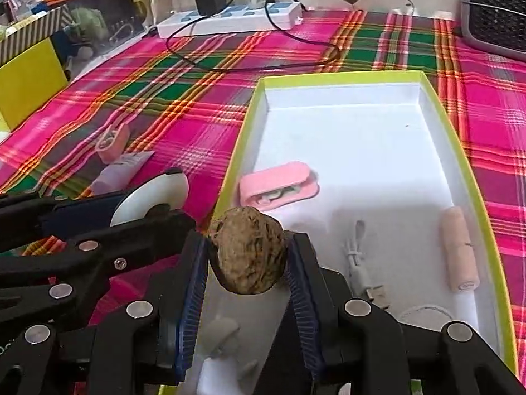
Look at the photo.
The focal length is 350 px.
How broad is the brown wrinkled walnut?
2.3 cm

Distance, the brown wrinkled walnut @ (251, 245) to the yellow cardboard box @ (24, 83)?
51.1 cm

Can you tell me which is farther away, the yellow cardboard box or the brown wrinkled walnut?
the yellow cardboard box

